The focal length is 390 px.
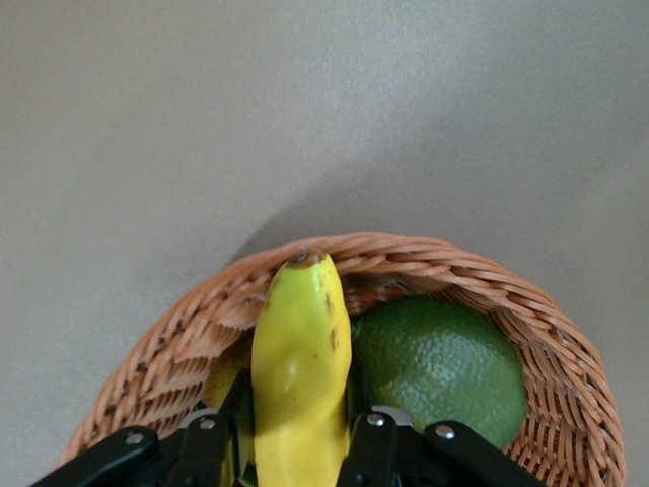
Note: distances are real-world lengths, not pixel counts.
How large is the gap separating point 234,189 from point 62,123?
0.098 m

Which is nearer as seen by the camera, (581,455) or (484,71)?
(581,455)

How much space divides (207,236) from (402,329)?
4.78 inches

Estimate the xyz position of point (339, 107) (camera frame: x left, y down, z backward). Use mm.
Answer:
(-7, -76, -216)

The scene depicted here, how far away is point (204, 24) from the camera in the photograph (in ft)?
0.676

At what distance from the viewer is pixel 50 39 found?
20.3 cm

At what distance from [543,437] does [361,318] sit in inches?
4.63

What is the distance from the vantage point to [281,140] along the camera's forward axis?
217mm

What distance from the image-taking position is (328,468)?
140 millimetres

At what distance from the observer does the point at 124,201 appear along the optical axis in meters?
0.217

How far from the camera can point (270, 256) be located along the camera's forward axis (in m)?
0.160

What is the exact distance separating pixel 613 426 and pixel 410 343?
0.106m

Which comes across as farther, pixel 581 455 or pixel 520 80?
pixel 520 80

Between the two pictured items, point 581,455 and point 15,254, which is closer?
point 581,455

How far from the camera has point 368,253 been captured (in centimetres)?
16.0

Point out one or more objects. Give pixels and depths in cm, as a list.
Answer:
- yellow banana (299, 345): 13.8 cm

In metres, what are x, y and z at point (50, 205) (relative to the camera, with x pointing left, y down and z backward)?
(0.153, -0.022, -0.216)

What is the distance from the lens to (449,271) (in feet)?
0.532
